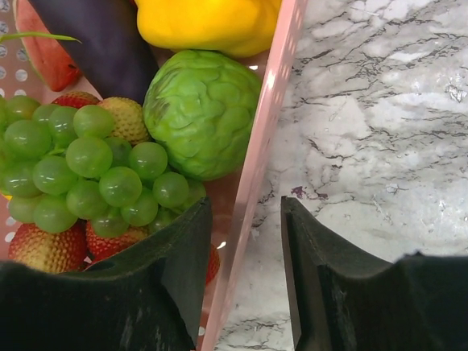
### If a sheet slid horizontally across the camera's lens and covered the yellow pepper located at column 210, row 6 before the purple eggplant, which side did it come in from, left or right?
Right

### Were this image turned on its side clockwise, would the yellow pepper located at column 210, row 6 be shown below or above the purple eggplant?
Below

